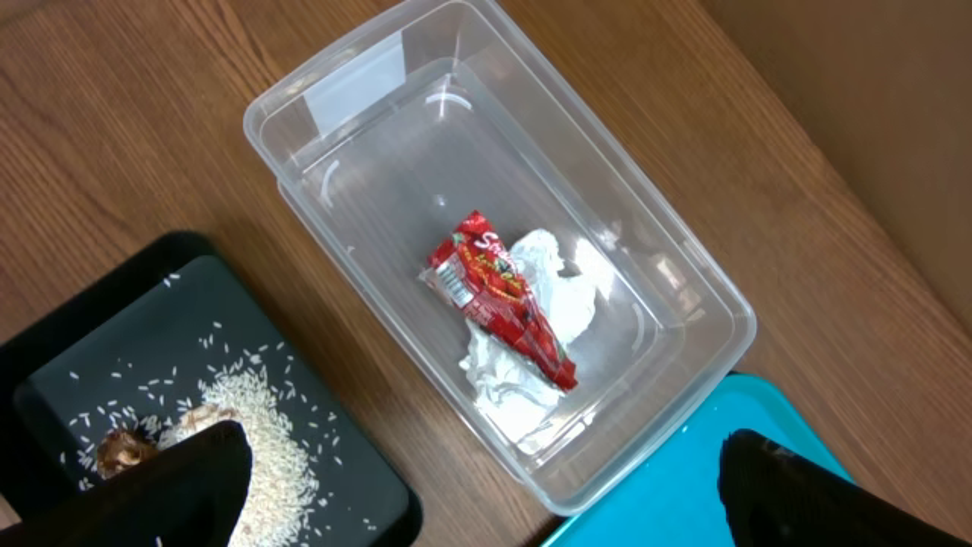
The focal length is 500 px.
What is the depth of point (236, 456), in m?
0.091
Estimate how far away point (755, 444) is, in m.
0.086
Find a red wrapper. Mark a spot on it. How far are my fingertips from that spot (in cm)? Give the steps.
Where the fingertips would meet: pixel (483, 449), depth ≈ 9.5 cm
Red wrapper: pixel (477, 280), depth ≈ 33.7 cm
Ahead = object depth − fingertip depth = 33.7 − 9.5 = 24.2 cm
Right of the fingertips ≈ -0.7 cm
Down from the fingertips ≈ -3.0 cm
Total distance = √(ahead² + right² + down²) = √(24.2² + (-0.7)² + (-3.0)²) = 24.4 cm
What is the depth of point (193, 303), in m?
0.367
